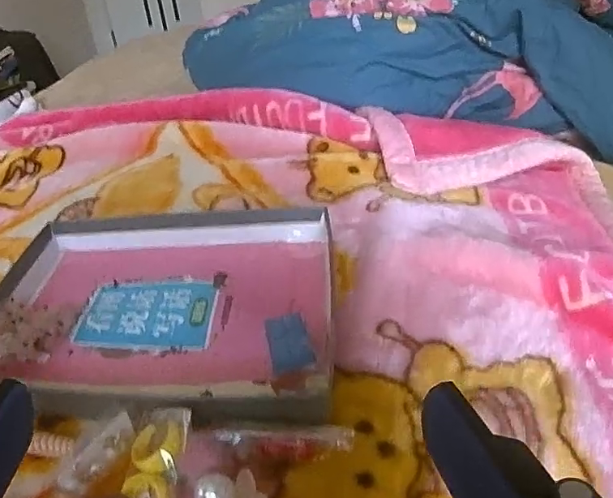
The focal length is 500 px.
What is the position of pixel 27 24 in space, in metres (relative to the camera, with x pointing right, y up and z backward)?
(-1.611, 1.358, -2.402)

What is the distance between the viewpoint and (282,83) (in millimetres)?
680

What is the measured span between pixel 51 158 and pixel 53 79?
1.776 m

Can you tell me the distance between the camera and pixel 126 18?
3.152 m

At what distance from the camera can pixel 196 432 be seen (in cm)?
28.2

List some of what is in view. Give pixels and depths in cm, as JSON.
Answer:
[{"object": "blanket", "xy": [516, 286], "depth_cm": 40.0}]

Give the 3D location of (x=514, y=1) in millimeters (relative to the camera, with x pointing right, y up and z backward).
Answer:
(291, 326, -569)

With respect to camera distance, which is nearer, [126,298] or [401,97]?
[126,298]

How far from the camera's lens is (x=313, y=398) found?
0.981ft

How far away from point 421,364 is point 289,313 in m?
0.118

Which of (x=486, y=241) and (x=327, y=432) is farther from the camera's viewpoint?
(x=486, y=241)

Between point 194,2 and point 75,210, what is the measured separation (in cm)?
300.9

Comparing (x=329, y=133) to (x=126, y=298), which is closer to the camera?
(x=126, y=298)

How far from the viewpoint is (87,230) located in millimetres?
498

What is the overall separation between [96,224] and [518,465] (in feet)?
1.622

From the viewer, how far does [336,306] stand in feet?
1.367

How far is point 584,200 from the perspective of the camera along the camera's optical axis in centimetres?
51.4

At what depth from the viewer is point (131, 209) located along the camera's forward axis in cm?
57.0
